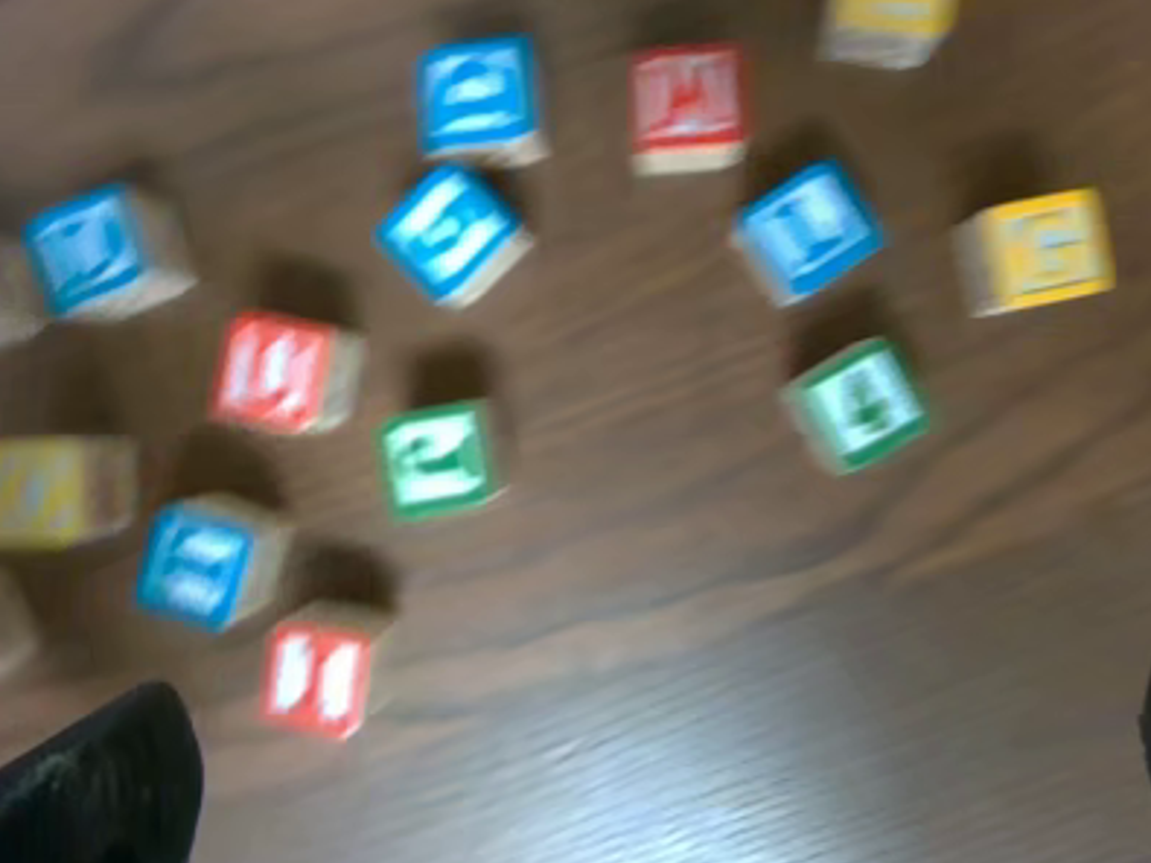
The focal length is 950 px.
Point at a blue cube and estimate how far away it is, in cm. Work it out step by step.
Position in the image: (808, 234)
Edge pixels: (755, 268), (859, 199)
Size in pixels = √((859 − 755)² + (268 − 199)²) = 125 px
Physical size ≈ 3.6 cm
Distance from the camera = focal length × physical size ÷ size in pixels = 950 × 3.6 ÷ 125 = 27.4 cm
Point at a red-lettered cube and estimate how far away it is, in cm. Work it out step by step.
Position in the image: (686, 77)
Edge pixels: (633, 109), (744, 109)
Size in pixels = 744 − 633 = 111 px
Physical size ≈ 3.2 cm
Distance from the camera = focal length × physical size ÷ size in pixels = 950 × 3.2 ÷ 111 = 27.4 cm
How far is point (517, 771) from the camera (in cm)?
30.8
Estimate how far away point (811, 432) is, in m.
0.303
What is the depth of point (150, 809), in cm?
8.8
